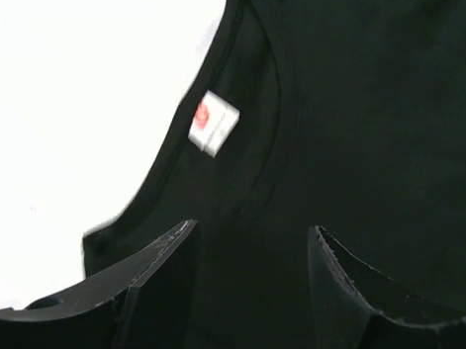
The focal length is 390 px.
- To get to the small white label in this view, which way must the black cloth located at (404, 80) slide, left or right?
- left
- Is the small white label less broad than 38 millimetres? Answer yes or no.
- yes
